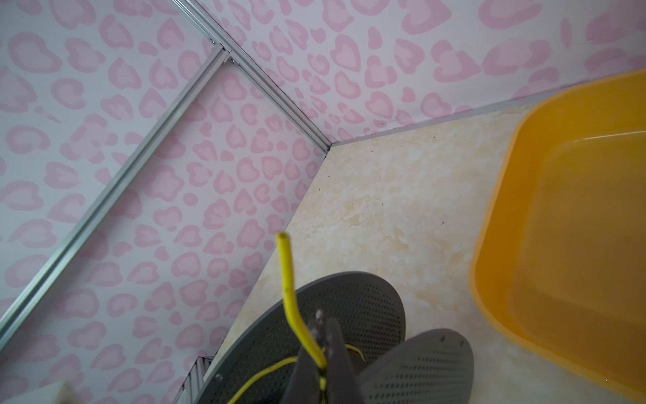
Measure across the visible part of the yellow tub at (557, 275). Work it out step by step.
True size ≈ 23.8 cm
Opposite edges: (557, 94), (557, 363)
Size in the image = 363 − 94 = 269 px
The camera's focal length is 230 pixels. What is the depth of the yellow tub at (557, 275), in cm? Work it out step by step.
Distance = focal length × true size / size in the image = 230 × 23.8 / 269 = 20.3 cm
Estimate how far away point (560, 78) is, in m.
0.314
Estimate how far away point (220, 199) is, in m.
0.659
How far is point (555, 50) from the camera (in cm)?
29.3
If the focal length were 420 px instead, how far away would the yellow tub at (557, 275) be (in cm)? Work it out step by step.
Distance = focal length × true size / size in the image = 420 × 23.8 / 269 = 37.2 cm
